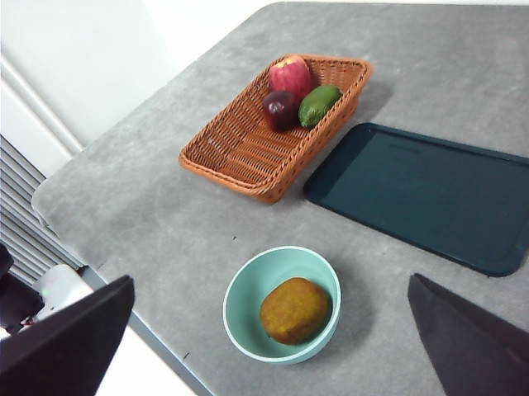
Operator: Depth reading at the fruit? I need it in cm. Just the number.
Robot: 36.3
Operator: Please work out how wide the fruit is. I need it in cm. Just the number.
Robot: 6.9
Operator: Which is nearer in depth, the dark tray or the bowl?
Robot: bowl
